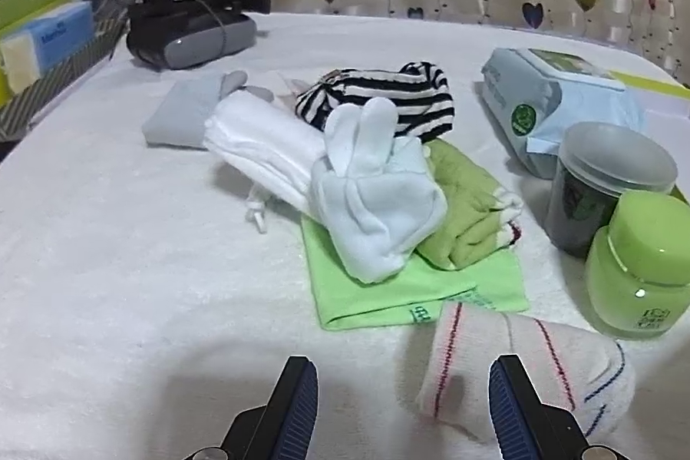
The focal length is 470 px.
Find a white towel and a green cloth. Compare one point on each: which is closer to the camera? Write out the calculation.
White towel: at (378, 200), depth ≈ 19.8 cm
Green cloth: at (471, 227), depth ≈ 23.1 cm
Comparison: 19.8 < 23.1
Answer: white towel
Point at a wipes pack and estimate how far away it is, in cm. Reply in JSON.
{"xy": [536, 92], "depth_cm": 30.9}
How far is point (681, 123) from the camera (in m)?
0.436
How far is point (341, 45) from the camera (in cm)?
51.0
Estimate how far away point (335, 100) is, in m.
0.241
